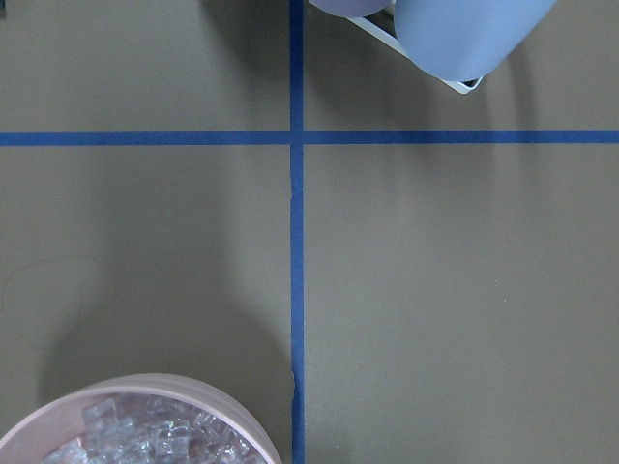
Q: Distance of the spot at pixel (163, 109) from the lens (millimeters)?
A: It's about 340 millimeters away.
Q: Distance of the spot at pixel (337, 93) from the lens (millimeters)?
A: It's about 342 millimeters away.
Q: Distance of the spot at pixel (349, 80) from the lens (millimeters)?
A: It's about 342 millimeters away.
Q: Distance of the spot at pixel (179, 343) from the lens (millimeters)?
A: It's about 353 millimeters away.
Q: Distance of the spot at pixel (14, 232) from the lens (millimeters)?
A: It's about 345 millimeters away.
